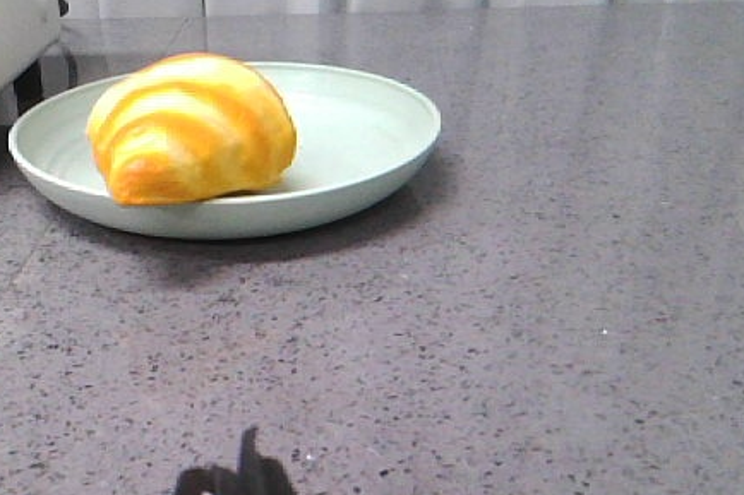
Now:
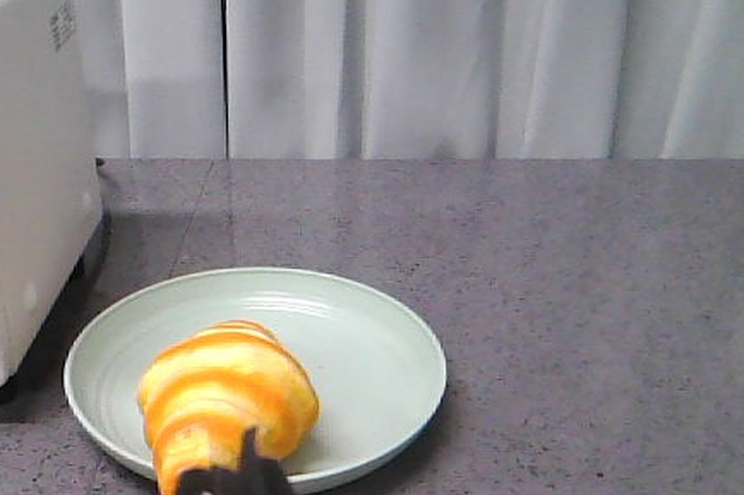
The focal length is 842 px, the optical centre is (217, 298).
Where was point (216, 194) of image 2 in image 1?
[190, 40]
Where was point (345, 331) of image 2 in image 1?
[328, 117]
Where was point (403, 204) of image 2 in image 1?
[391, 40]
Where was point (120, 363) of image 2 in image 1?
[77, 146]
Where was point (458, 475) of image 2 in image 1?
[455, 222]
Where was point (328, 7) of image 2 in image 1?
out of view
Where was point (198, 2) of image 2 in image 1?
out of view
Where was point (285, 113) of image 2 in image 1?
out of view
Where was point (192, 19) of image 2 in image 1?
out of view
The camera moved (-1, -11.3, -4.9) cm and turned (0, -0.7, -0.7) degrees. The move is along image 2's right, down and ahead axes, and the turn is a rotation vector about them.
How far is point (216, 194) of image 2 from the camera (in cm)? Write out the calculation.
Match in image 1: (190, 40)
Lens distortion: small
Corrected for the turn = (190, 40) rotated by (0, 0.7, 0.7) degrees = (203, 40)
Parallax in y = 40 - 194 = -154 px
Pixels from centre = 40 - 298 = -258 px
Depth = (focal length * move down - pixels from centre * move ahead) / parallax = (842 * (-11.3) - (-258) * (-4.9)) / (-154) = (-9514.6 - 1264.2) / (-154) = -10778.8 / (-154) = 70.0 cm
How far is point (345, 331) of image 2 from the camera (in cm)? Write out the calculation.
Match in image 1: (328, 117)
Lens distortion: small
Corrected for the turn = (328, 117) rotated by (0, 0.7, 0.7) degrees = (341, 118)
Parallax in y = 118 - 331 = -213 px
Pixels from centre = 118 - 298 = -180 px
Depth = (focal length * move down - pixels from centre * move ahead) / parallax = (842 * (-11.3) - (-180) * (-4.9)) / (-213) = (-9514.6 - 882) / (-213) = -10396.6 / (-213) = 48.8 cm
